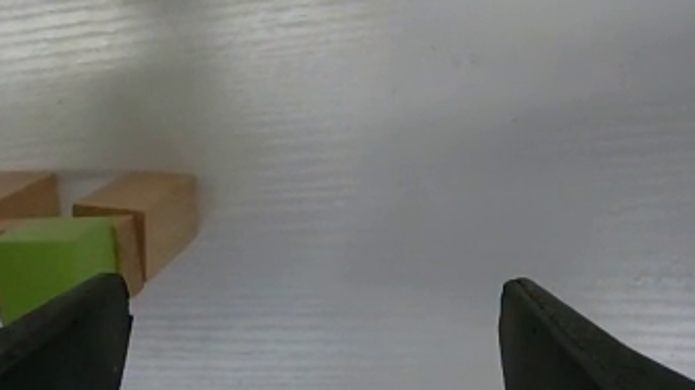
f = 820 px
Would panning the wrist camera slightly left bring the lime green block at x=42, y=259 nearer the image centre?
=> Yes
If a right-to-left scan line sweeps across the photo, does it pass the gripper after or before the lime green block at x=42, y=259?
=> Before
